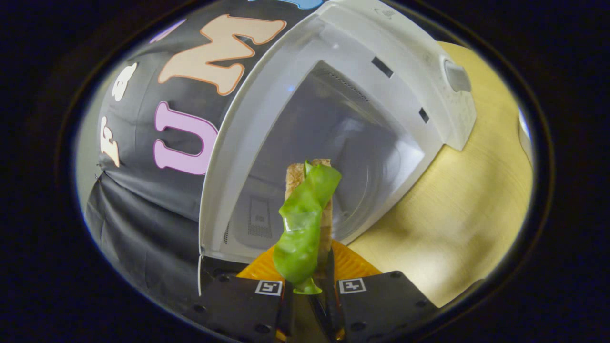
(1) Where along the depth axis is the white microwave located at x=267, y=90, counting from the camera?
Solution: Approximately 8 centimeters
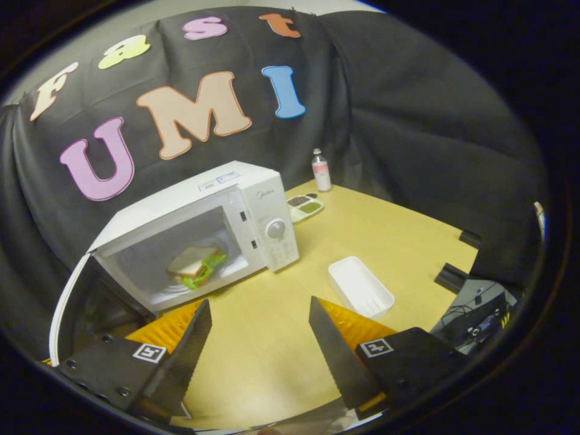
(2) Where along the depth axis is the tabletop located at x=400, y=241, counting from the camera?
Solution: Approximately 45 centimeters
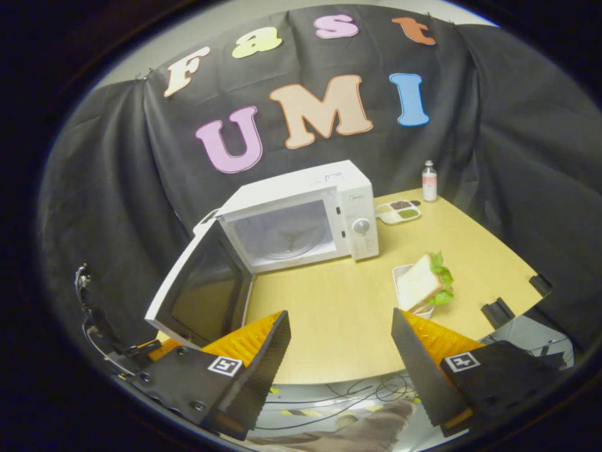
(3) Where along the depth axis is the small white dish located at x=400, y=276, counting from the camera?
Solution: Approximately 43 centimeters
